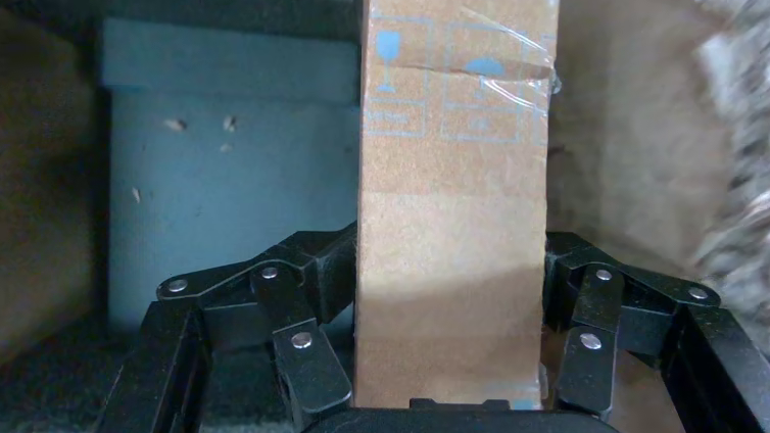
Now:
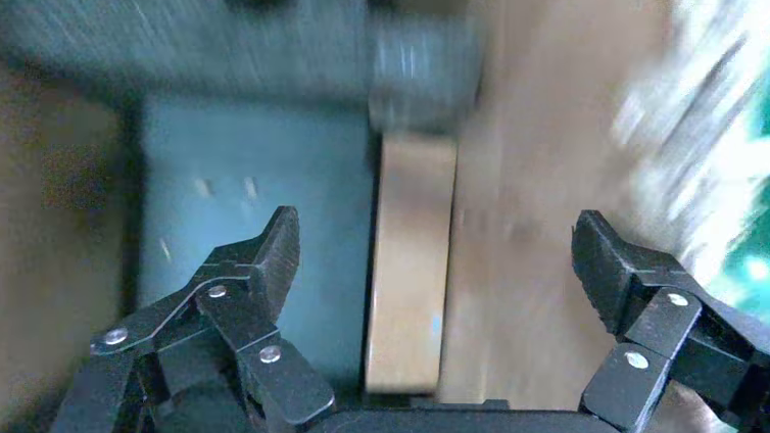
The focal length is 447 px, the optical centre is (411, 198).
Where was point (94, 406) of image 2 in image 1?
on the gripper
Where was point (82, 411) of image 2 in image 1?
on the gripper
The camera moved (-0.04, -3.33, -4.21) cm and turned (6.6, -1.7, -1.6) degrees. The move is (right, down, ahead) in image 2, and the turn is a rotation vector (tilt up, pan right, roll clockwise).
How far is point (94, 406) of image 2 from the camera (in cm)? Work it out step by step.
Match in image 1: it moves with the camera, so can't triangulate
Estimated depth ≈ 7.3 cm
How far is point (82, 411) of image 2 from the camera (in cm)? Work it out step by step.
Match in image 1: it moves with the camera, so can't triangulate
Estimated depth ≈ 7.3 cm
